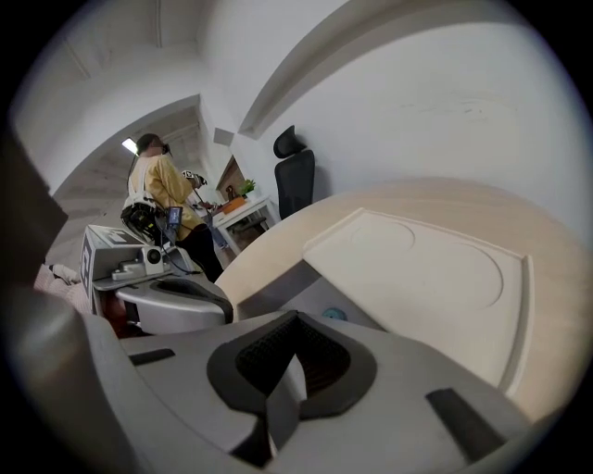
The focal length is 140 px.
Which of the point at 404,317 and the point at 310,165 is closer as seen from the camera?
the point at 404,317

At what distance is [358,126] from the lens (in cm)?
54.4

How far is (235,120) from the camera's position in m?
1.08

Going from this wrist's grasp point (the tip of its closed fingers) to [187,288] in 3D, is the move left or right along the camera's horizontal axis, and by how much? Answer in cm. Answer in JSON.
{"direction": "left", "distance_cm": 11.4}

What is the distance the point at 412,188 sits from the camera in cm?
43.4

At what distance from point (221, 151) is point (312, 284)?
9.517 ft

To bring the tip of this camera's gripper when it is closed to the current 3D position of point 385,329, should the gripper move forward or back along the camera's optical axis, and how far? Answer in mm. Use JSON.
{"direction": "back", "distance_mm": 20}

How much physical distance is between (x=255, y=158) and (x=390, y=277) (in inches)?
65.21

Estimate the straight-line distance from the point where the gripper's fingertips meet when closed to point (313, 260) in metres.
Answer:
0.09

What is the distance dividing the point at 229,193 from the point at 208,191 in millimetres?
1558

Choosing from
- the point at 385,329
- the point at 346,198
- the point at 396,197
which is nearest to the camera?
the point at 385,329

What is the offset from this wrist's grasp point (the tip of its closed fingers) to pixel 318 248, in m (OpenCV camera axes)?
(0.038, -0.039, 0.093)

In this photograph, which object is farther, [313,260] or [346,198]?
[346,198]

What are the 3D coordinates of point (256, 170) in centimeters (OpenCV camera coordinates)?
(-45.2, -75.9, 143.1)

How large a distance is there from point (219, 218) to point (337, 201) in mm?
1245

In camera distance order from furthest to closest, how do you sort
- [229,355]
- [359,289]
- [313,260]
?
1. [313,260]
2. [359,289]
3. [229,355]

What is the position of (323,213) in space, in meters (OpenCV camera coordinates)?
(0.100, -0.095, 0.507)

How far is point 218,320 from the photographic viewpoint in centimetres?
8.7

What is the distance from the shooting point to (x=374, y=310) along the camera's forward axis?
104 millimetres

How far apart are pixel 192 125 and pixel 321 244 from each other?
4.22m

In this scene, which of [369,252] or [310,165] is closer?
[369,252]

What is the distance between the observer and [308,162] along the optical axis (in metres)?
0.80

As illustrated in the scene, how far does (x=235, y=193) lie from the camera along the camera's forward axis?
3610mm

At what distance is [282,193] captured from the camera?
1.19 m

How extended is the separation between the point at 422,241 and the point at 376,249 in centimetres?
5.9

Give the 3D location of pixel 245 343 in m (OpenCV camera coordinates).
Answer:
(-0.027, 0.055, 0.061)

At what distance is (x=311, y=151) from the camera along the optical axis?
0.74 m
